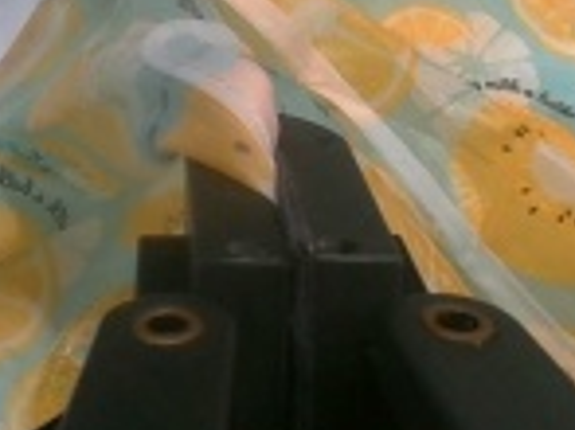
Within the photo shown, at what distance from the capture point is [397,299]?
0.080 m

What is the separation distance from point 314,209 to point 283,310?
0.47 inches

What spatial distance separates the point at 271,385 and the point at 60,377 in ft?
0.492

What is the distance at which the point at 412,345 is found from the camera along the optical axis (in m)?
0.072

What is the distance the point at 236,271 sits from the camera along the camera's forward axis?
0.082 metres

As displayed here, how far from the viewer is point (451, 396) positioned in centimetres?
6.6

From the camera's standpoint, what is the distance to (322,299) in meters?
0.080

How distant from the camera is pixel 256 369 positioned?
83 millimetres

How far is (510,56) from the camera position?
29.3cm

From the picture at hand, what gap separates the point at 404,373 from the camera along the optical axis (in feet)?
0.233

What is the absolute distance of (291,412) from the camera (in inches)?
3.32

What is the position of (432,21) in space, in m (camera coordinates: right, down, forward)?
(0.049, -0.067, 0.298)

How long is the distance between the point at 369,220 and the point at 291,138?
30 millimetres

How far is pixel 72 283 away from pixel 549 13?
0.185m

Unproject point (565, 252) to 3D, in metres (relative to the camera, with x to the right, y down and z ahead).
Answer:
(0.066, 0.008, 0.216)

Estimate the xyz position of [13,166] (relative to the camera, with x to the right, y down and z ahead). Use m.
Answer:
(-0.075, -0.013, 0.224)
